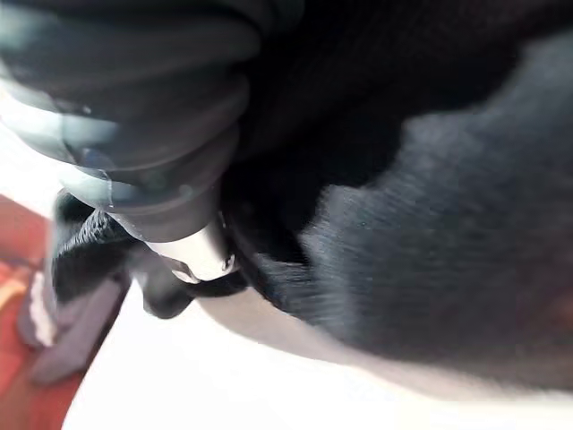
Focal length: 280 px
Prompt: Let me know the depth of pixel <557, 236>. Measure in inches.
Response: 1.8

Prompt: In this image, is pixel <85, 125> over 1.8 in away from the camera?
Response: yep

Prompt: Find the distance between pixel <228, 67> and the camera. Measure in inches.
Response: 2.4

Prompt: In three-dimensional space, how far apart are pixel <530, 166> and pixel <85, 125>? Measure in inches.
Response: 4.2

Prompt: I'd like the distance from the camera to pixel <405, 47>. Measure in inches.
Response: 2.6

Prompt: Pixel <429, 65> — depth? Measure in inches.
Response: 2.6

